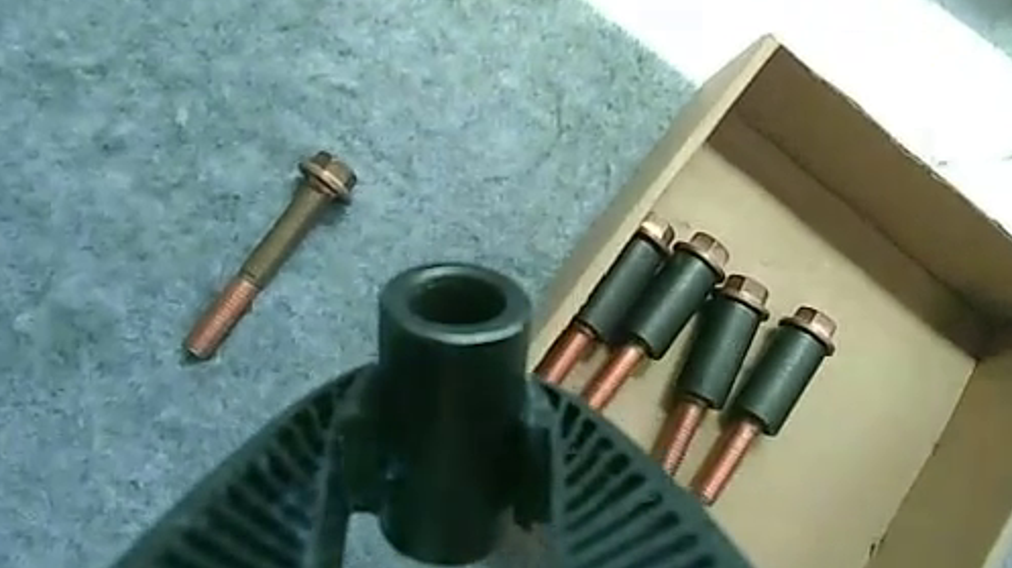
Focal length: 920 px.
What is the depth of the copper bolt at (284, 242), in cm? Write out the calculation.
True size ≈ 7.3 cm
Edges: (212, 354), (339, 160)
Apparent size = √((339 - 212)² + (354 - 160)²) = 232 px
Depth = focal length × true size / apparent size = 920 × 7.3 / 232 = 28.9 cm
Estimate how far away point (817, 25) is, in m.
0.36
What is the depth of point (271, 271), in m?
0.29
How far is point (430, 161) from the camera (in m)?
0.32
